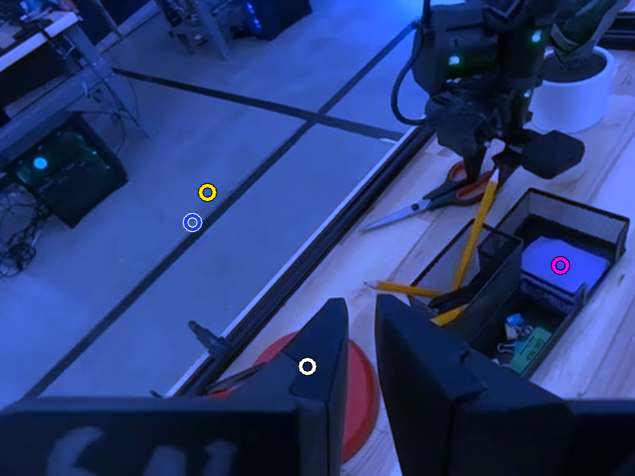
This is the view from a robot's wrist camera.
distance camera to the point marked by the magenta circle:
0.4 m
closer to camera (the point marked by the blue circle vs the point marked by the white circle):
the point marked by the white circle
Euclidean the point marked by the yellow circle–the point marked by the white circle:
2.3 m
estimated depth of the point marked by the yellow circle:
2.3 m
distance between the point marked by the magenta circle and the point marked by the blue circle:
1.9 m
